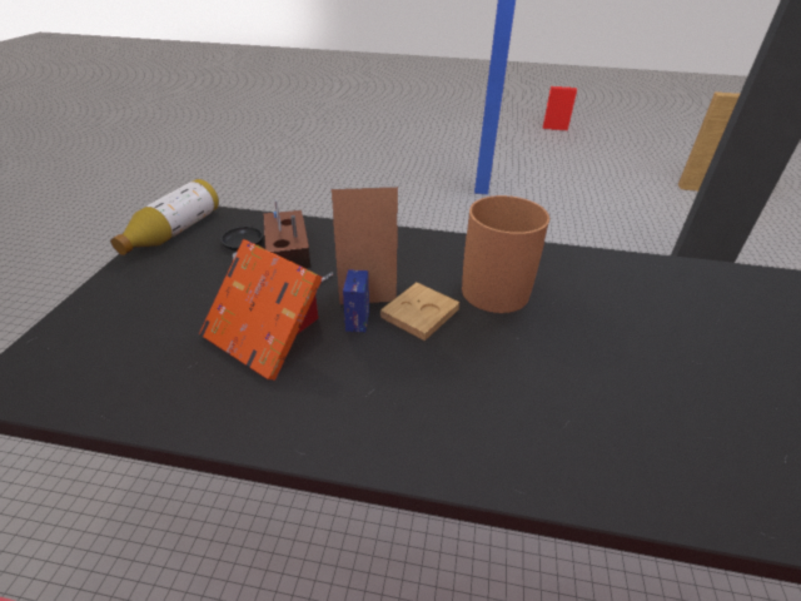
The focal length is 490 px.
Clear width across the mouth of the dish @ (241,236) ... 0.064 meters
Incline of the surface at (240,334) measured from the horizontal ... 46°
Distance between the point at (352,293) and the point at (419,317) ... 0.104 meters
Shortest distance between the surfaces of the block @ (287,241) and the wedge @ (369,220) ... 0.069 meters
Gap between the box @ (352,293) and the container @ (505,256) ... 0.141 meters
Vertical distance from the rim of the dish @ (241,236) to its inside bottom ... 0.010 meters
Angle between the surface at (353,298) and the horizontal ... 89°
